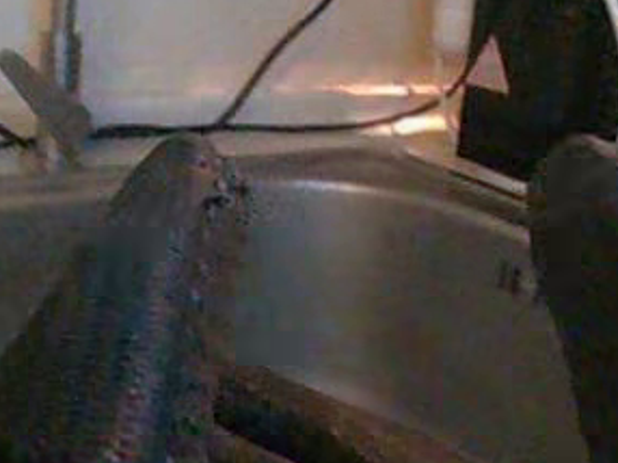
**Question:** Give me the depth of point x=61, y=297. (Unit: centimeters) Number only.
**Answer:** 7.2

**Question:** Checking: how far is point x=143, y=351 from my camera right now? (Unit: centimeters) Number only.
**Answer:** 6.7

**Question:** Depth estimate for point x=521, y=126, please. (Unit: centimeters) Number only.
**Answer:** 63.6

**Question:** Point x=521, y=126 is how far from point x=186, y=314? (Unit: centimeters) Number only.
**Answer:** 59.3

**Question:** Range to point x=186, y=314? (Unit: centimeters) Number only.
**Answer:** 7.3

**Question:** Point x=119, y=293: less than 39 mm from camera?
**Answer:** no

